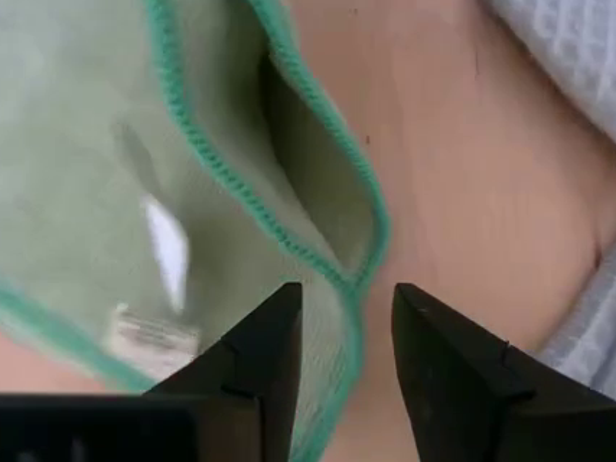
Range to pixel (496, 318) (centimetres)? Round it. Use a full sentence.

Relative to the camera, pixel (496, 318) sits at a depth of 13 centimeters.

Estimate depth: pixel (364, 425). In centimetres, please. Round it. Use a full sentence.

The estimated depth of pixel (364, 425) from the camera is 14 centimeters.

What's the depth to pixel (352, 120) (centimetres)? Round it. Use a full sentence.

Looking through the camera, pixel (352, 120) is about 15 centimeters away.

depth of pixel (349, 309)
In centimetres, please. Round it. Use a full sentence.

In camera coordinates, pixel (349, 309) has a depth of 14 centimeters.

